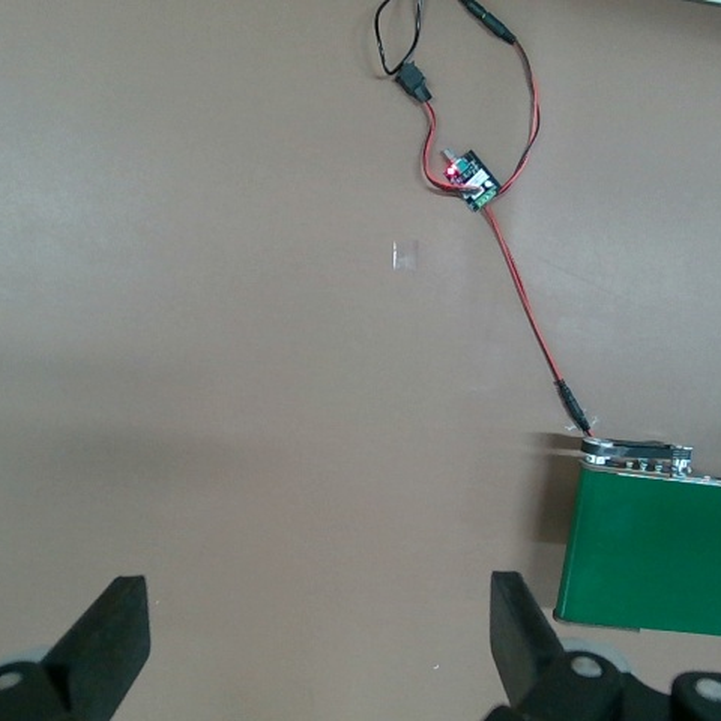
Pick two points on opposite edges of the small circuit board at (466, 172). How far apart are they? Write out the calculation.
True span ≈ 6.4 cm
Endpoints: (447, 149), (488, 200)
Span in the image = √((488 − 447)² + (200 − 149)²) = 65 px
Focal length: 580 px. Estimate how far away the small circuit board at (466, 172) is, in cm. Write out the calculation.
Depth = focal length × true span ÷ span in the image = 580 × 6.4 ÷ 65 = 57.1 cm
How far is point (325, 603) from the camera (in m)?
0.612
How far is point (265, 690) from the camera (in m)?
0.620
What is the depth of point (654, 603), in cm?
55.1
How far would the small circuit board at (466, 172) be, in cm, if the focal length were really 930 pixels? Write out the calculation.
Depth = focal length × true span ÷ span in the image = 930 × 6.4 ÷ 65 = 91.6 cm
